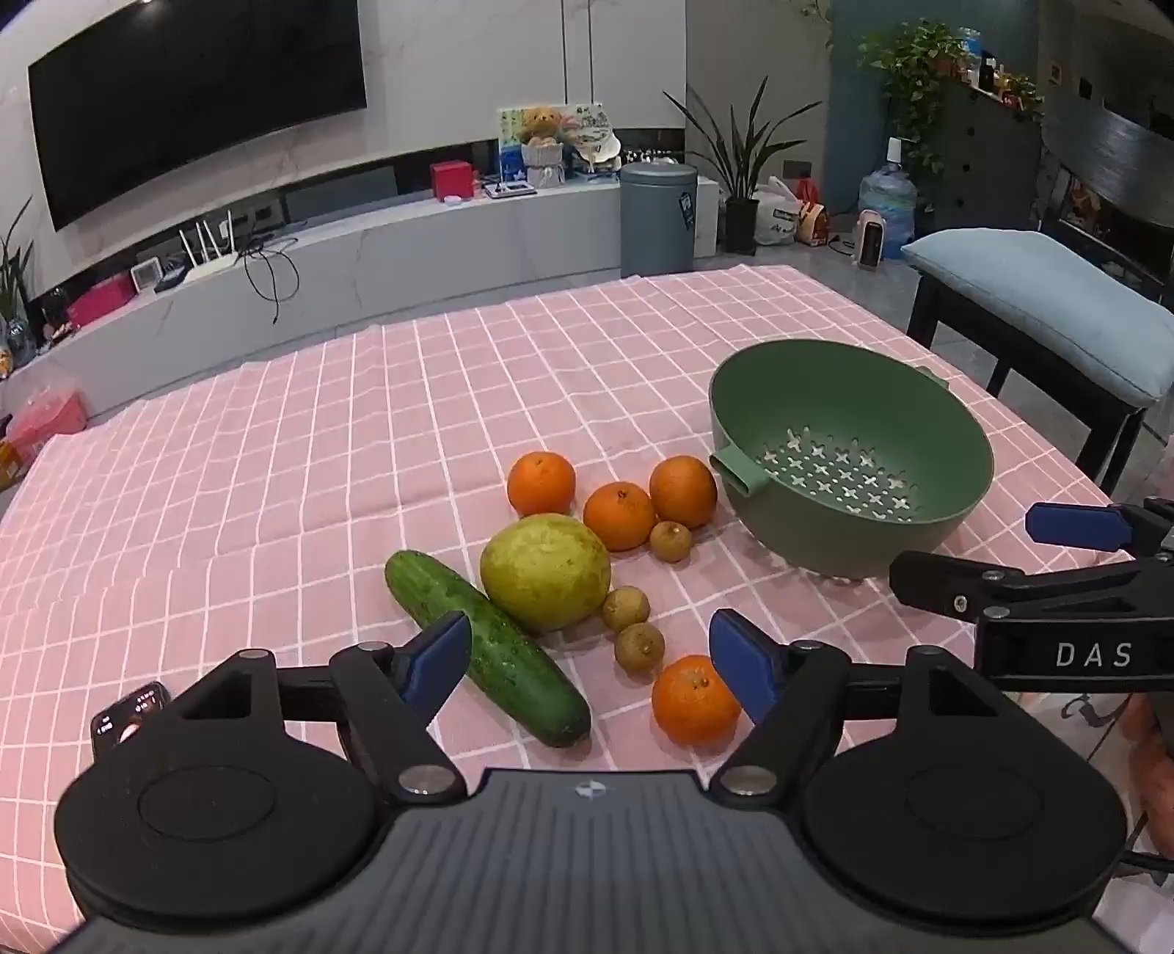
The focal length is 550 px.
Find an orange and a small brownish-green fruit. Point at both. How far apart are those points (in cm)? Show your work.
Orange: at (695, 707), depth ≈ 23.3 cm
Small brownish-green fruit: at (625, 607), depth ≈ 28.9 cm
Gap across the image ≈ 4.6 cm
Depth gap = 28.9 - 23.3 = 5.6 cm
Total distance = sqrt(gap across the image^2 + depth gap^2) = sqrt(4.6^2 + 5.6^2) = 7.2 cm
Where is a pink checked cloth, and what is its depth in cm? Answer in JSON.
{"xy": [242, 508], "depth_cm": 38.7}
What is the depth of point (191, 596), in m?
0.318
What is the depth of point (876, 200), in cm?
189.8
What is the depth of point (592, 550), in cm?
27.8
